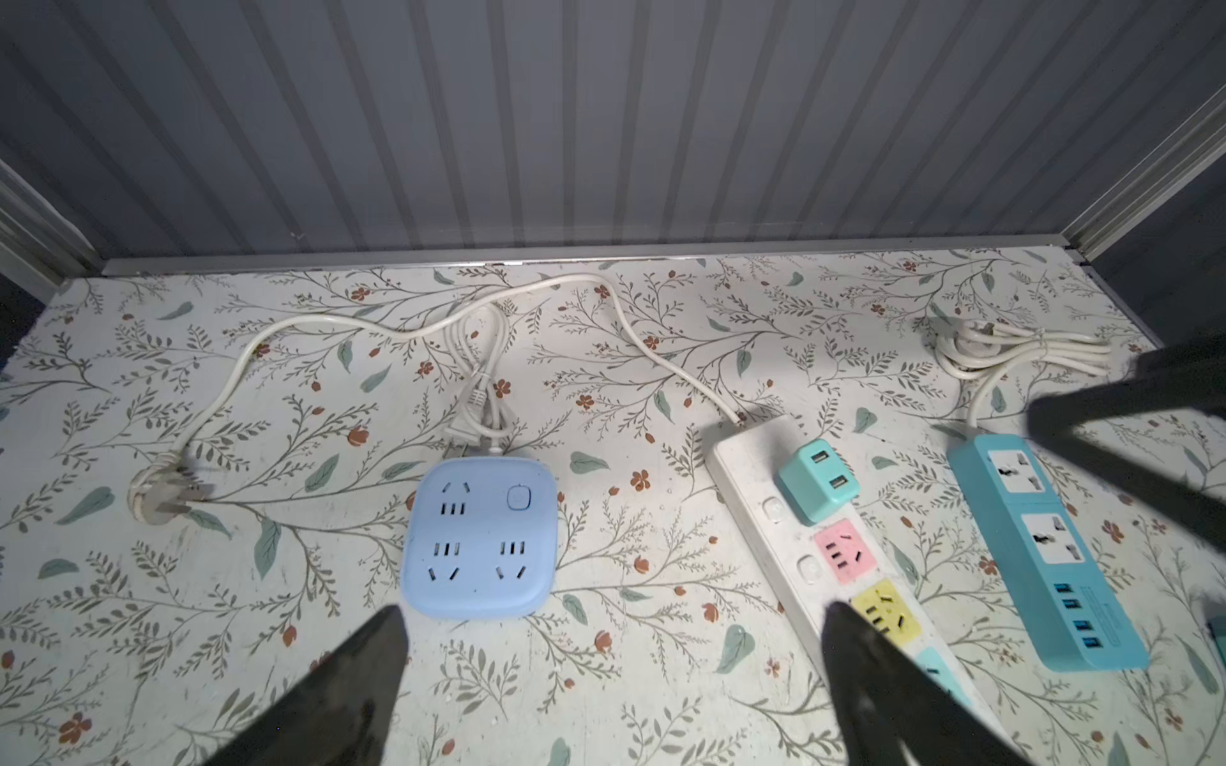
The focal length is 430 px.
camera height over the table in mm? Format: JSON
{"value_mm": 330}
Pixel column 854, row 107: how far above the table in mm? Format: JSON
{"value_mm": 132}
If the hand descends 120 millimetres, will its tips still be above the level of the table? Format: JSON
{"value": true}
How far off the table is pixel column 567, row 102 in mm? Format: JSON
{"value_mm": 130}
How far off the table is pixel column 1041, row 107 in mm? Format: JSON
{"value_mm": 137}
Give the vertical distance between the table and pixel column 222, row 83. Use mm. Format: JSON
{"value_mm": 138}
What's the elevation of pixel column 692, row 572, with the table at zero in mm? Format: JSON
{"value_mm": 0}
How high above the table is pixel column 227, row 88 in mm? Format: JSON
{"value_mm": 135}
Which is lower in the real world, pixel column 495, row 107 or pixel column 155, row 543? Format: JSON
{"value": "pixel column 155, row 543"}
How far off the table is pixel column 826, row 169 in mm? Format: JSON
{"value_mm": 70}
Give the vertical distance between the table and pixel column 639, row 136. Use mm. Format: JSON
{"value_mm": 102}
